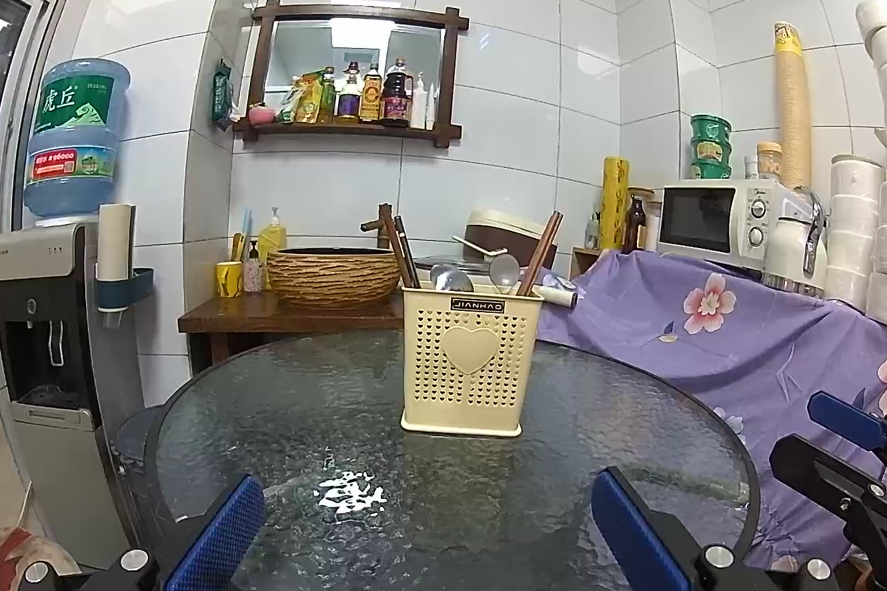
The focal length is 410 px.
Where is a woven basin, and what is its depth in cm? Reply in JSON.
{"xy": [333, 274], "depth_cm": 96.6}
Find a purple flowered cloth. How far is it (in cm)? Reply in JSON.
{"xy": [730, 334], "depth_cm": 73.9}
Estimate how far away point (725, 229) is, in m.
0.861
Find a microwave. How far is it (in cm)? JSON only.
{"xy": [720, 217], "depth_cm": 87.2}
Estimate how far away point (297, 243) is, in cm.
132.4
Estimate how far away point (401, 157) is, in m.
1.304
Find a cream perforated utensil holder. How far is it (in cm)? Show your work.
Position in the image: (467, 361)
Edges: (404, 359), (529, 366)
Size in pixels = sqrt((529 - 404)**2 + (366 - 359)**2) = 125 px
Actual size ~ 13.1 cm
Distance = focal length * actual size / size in pixels = 410 * 13.1 / 125 = 43.0 cm
